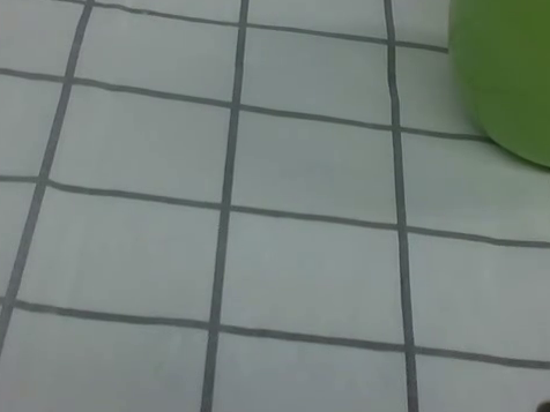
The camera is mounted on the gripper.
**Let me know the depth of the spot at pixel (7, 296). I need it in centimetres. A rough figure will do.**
25 cm

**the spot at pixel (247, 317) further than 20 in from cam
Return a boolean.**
False

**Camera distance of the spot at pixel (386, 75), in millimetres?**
328 mm

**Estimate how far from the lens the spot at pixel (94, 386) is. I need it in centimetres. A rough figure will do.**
24 cm

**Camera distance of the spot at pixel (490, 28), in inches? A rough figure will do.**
11 in

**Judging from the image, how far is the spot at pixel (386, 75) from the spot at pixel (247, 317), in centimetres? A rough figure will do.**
11 cm

